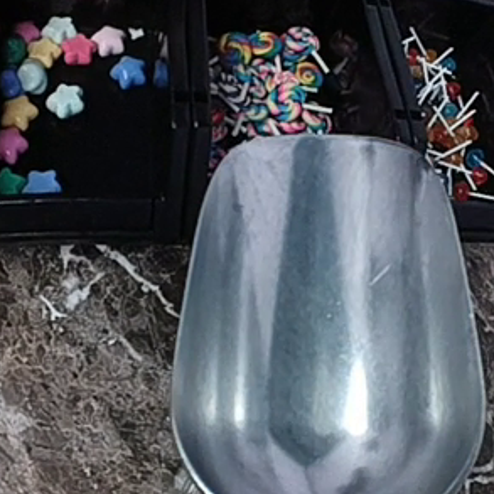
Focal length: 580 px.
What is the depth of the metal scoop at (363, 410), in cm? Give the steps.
Actual size ≈ 5.7 cm
Edge pixels: (172, 410), (484, 410)
Size in pixels = 484 − 172 = 312 px
Distance = focal length × actual size ÷ size in pixels = 580 × 5.7 ÷ 312 = 10.6 cm
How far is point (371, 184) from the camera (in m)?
0.132
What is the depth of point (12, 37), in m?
0.306
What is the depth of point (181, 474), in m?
0.286
